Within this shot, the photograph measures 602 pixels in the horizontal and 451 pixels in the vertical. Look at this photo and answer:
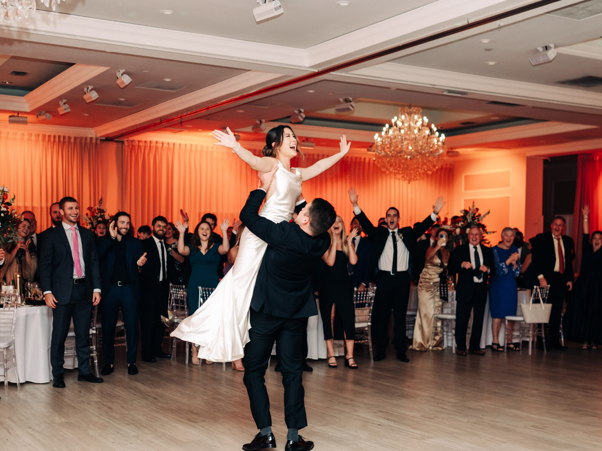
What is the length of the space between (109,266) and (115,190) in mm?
6099

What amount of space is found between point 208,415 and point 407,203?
11.8 meters

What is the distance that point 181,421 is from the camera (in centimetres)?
547

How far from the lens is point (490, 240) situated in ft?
53.3

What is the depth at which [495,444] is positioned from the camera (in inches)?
198

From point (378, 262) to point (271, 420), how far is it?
12.7 ft

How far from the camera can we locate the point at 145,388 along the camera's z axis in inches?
262

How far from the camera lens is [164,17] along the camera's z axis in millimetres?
6461

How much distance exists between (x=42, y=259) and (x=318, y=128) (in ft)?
26.1

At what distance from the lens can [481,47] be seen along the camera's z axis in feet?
24.0

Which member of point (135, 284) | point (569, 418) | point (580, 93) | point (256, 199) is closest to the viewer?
point (256, 199)

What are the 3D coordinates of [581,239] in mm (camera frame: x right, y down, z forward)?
(6018, 312, 15194)

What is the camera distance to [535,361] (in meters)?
8.65

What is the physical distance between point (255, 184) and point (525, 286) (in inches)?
259

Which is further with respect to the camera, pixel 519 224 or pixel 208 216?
pixel 519 224

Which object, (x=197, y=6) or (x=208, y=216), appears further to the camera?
(x=208, y=216)

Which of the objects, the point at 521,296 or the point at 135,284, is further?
the point at 521,296

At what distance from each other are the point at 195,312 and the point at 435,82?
16.6 ft

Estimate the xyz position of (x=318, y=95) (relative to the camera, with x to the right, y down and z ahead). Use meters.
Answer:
(0.24, -1.79, 9.61)

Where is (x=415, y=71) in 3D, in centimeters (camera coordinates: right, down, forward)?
(136, -182, 832)

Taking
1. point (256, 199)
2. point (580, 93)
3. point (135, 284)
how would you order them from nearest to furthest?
point (256, 199) < point (135, 284) < point (580, 93)

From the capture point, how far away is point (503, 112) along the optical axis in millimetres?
10603

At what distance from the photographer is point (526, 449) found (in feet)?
16.2
